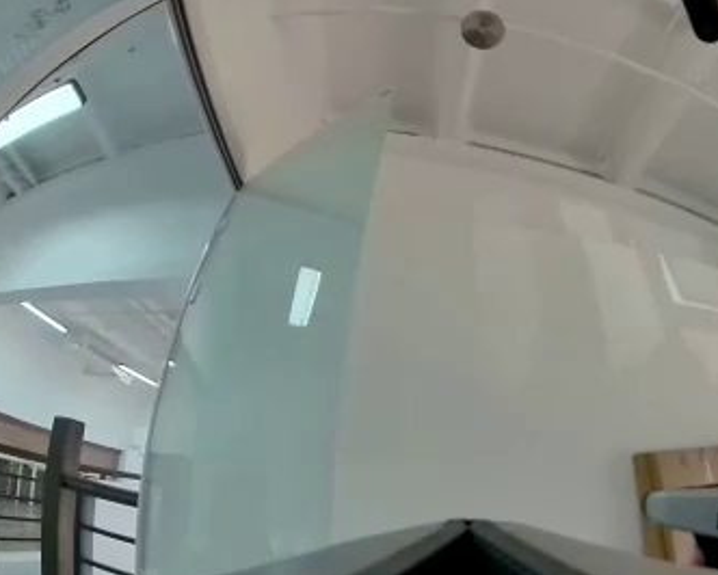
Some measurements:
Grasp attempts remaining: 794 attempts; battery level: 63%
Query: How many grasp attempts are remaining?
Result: 794 attempts
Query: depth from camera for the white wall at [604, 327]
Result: Around 1.34 metres
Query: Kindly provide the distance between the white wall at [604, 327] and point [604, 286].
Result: Around 0.29 metres
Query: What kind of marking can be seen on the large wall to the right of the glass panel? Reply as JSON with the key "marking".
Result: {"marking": "uneven lighter patches"}
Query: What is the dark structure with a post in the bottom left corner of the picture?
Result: A railing
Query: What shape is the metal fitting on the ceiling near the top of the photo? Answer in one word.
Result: Round
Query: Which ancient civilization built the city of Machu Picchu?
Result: Machu Picchu was built by the Inca civilization.
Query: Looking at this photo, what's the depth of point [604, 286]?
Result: Around 1.49 metres
